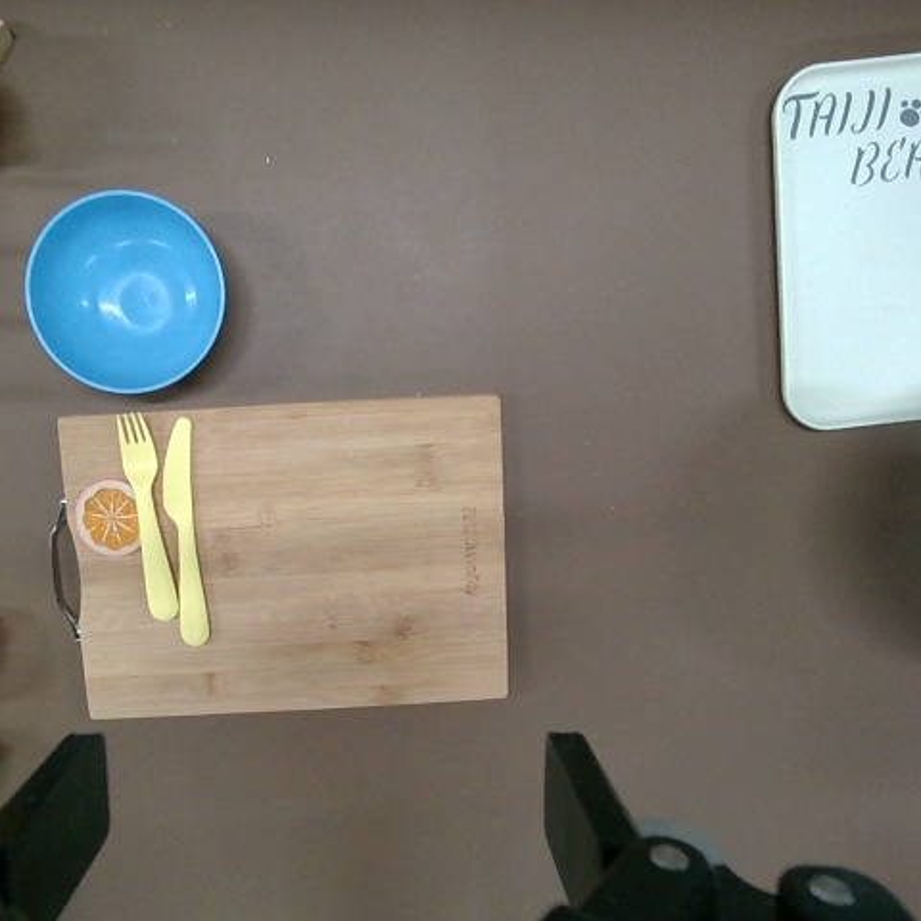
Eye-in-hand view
side-to-side offset of the orange located at (106, 509) from fingertips
Measure in cm. Just the number. Count right as positive.
Answer: -19.1
In the approach direction, what's the distance between the fingertips and the wooden cutting board located at (350, 517)? Measure in cm. Just the number.
Answer: 39.8
How far is it, along the gripper's heading, from the fingertips to the orange located at (106, 509)? Measure in cm. Just the number.
Answer: 39.4
